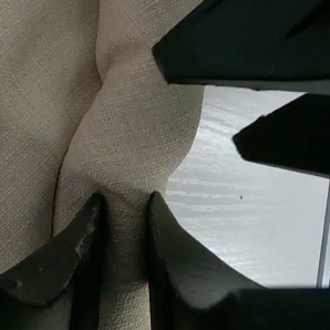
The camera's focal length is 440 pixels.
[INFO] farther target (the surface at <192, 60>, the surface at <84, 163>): surface at <84, 163>
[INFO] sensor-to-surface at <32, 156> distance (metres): 0.140
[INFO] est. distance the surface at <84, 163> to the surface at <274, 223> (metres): 0.144
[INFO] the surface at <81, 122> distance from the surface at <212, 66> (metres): 0.055
